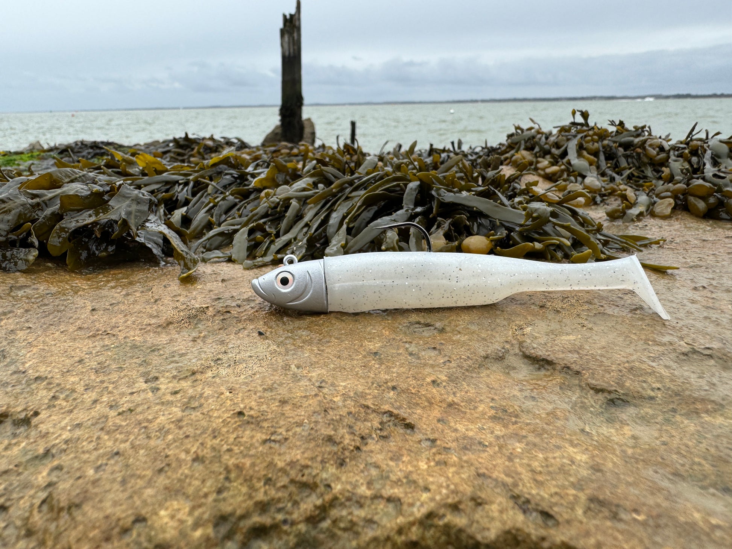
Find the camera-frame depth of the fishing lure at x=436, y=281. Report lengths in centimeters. 18.0
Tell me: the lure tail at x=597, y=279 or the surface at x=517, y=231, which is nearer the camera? lure tail at x=597, y=279
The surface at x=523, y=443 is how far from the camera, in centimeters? 12.1
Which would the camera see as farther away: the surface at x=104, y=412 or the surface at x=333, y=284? surface at x=333, y=284
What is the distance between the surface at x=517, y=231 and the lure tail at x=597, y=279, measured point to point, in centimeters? 5.7
